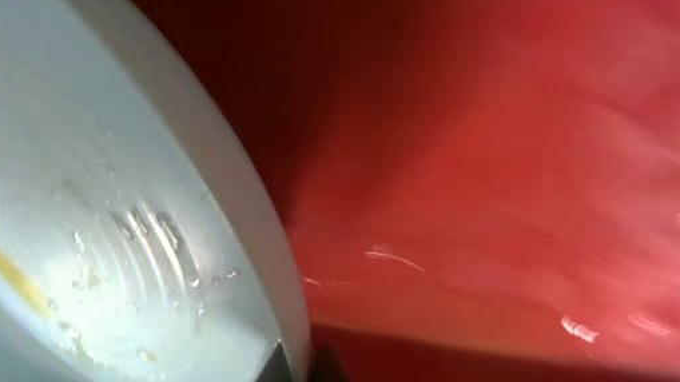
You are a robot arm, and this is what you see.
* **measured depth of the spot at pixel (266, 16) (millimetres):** 95
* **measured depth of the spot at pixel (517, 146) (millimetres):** 90
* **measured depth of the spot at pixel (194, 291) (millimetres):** 116
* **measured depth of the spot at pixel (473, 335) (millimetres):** 120
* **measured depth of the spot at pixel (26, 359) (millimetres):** 145
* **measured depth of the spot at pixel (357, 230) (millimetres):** 117
